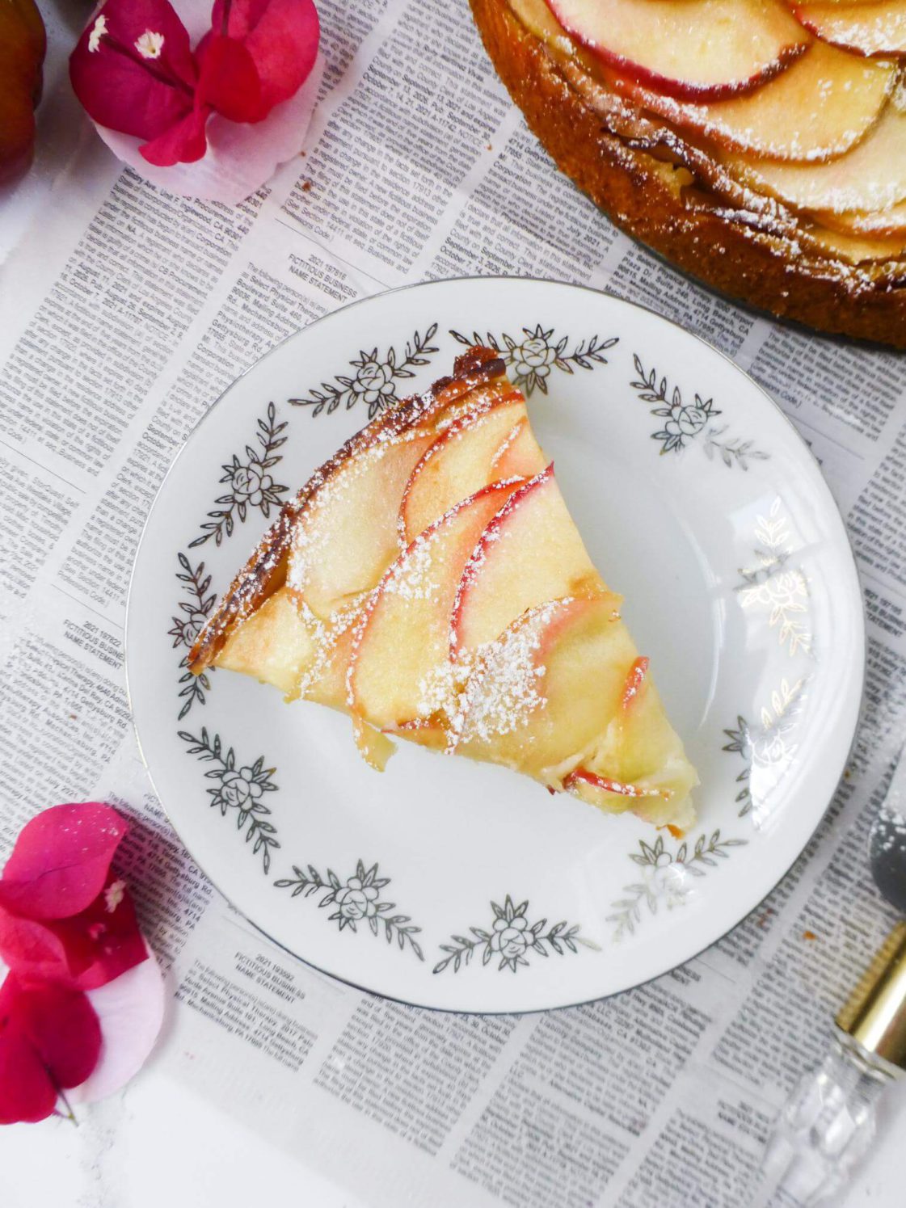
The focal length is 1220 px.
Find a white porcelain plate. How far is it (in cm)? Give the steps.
Pixel: (465, 822)
Edge pixels: (266, 932), (755, 388)
Span in the image = √((755 − 266)² + (932 − 388)²) = 731 px
Actual span ≈ 19.3 cm
Depth = focal length × actual span ÷ span in the image = 1220 × 19.3 ÷ 731 = 32.2 cm
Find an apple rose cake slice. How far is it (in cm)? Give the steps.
Pixel: (454, 604)
Edge pixels: (305, 485), (693, 814)
Span in the image = √((693 − 305)² + (814 − 485)²) = 509 px
Actual span ≈ 12.4 cm
Depth = focal length × actual span ÷ span in the image = 1220 × 12.4 ÷ 509 = 29.7 cm
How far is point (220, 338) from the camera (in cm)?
34.6
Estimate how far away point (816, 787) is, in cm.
30.9
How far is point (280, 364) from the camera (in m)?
0.319
